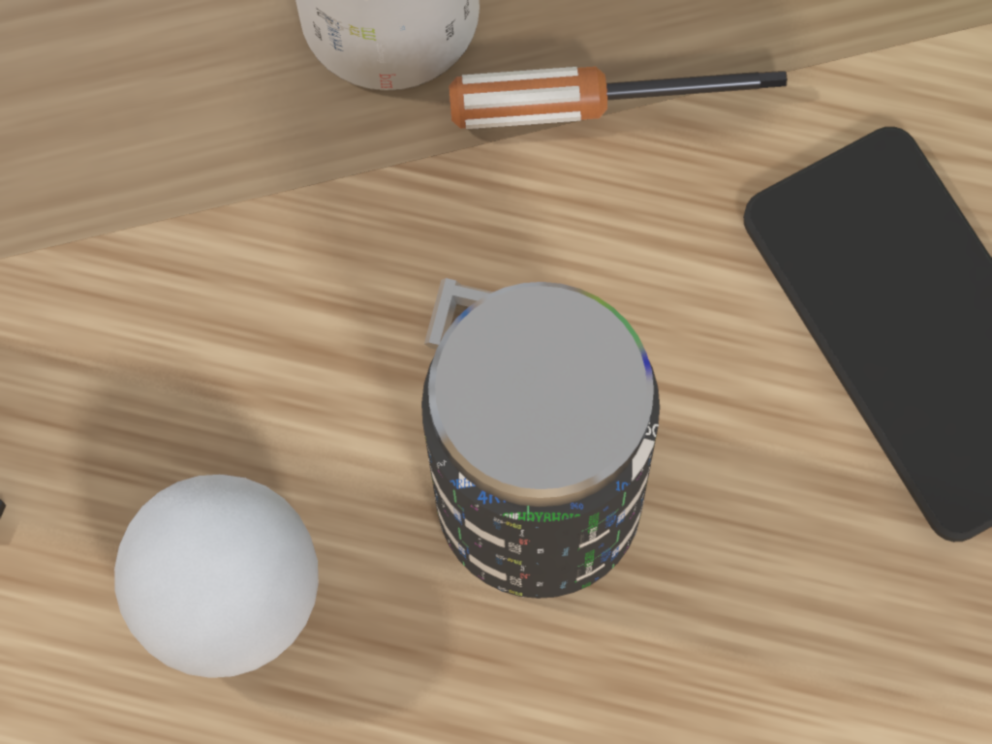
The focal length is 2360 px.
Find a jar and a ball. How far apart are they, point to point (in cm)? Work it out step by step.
Jar: at (540, 437), depth ≈ 68.0 cm
Ball: at (216, 575), depth ≈ 74.6 cm
Difference in the image plane ≈ 11.1 cm
Depth difference = 74.6 - 68.0 = 6.6 cm
Distance = sqrt(difference in the image plane^2 + depth difference^2) = sqrt(11.1^2 + 6.6^2) = 12.9 cm
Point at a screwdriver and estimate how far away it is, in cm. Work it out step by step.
Location: (574, 94)
Opposite edges: (451, 103), (787, 78)
Span in the image = sqrt((787 - 451)^2 + (103 - 78)^2) = 337 px
True span ≈ 12.1 cm
Distance = focal length * true span / span in the image = 2360 * 12.1 / 337 = 84.7 cm
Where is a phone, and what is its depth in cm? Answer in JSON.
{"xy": [894, 312], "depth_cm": 82.8}
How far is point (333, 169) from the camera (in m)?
0.855
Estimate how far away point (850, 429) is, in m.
0.825
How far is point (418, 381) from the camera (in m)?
0.832
